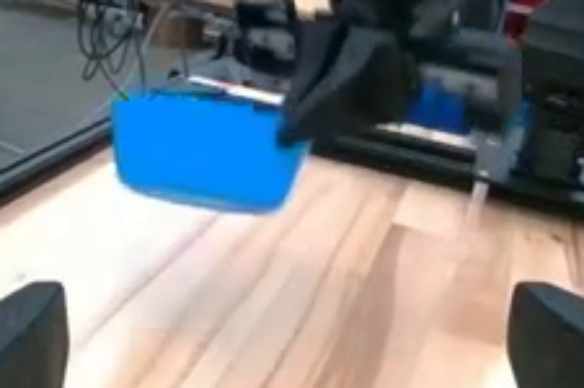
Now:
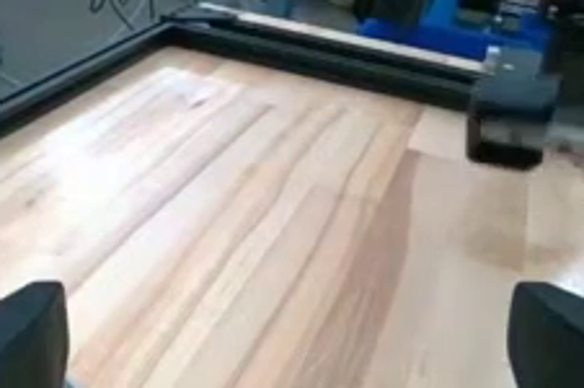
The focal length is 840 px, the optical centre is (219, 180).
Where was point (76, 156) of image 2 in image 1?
[69, 228]
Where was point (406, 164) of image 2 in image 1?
[391, 239]
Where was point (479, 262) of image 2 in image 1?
[460, 340]
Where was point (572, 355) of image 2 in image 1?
on the gripper
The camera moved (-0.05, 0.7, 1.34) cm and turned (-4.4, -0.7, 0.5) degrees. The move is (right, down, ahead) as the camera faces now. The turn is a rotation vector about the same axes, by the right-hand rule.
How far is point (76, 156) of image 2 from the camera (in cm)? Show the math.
Match in image 1: (69, 228)
Lens distortion: small
Corrected for the turn = (69, 228) rotated by (4.4, 0.7, -0.5) degrees = (80, 165)
Shift in y = 165 - 156 = 9 px, too small to triangulate
Depth by eye ≈ 54.5 cm
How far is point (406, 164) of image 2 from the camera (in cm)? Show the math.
Match in image 1: (391, 239)
Lens distortion: small
Corrected for the turn = (391, 239) rotated by (4.4, 0.7, -0.5) degrees = (402, 173)
Shift in y = 173 - 164 = 9 px, too small to triangulate
Depth by eye ≈ 61.1 cm
